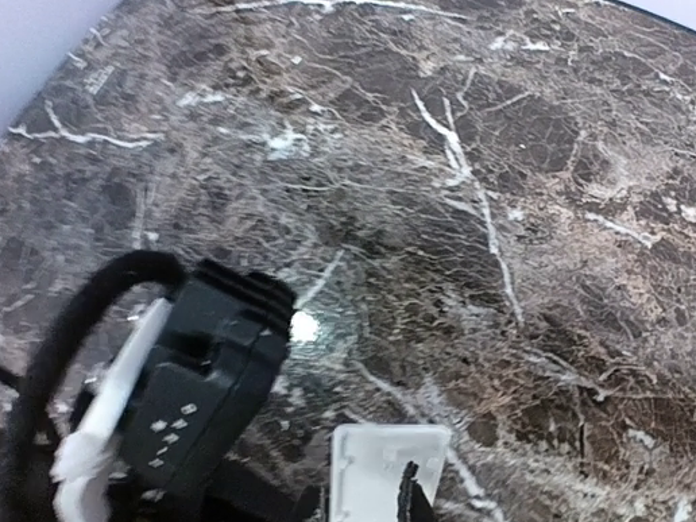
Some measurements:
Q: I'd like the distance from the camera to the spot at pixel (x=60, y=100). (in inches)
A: Estimated at 16.9 in.
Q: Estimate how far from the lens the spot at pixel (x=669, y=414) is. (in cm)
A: About 18.1 cm.
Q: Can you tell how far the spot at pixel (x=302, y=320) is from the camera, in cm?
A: Maybe 25.2 cm.
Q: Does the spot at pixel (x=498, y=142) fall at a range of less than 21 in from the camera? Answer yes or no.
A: yes
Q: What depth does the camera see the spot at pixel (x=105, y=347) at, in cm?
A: About 27.9 cm from the camera.
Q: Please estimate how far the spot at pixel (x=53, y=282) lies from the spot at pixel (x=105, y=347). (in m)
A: My estimate is 0.092 m.
